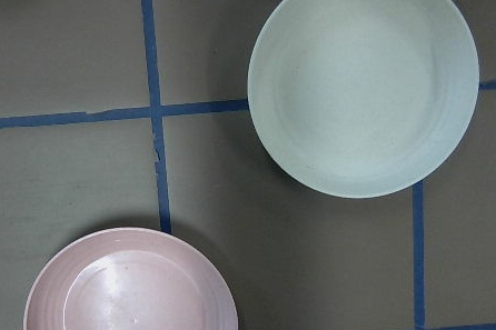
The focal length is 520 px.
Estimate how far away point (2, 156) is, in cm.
48.7
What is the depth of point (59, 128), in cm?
48.3
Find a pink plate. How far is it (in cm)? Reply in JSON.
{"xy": [130, 325], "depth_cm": 51.2}
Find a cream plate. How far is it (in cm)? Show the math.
Position in the image: (363, 80)
Endpoints: (247, 81), (478, 81)
Apparent size = 478 − 247 = 231 px
Physical size ≈ 20.1 cm
Depth = focal length × physical size / apparent size = 520 × 20.1 / 231 = 45.2 cm
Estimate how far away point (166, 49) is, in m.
0.472
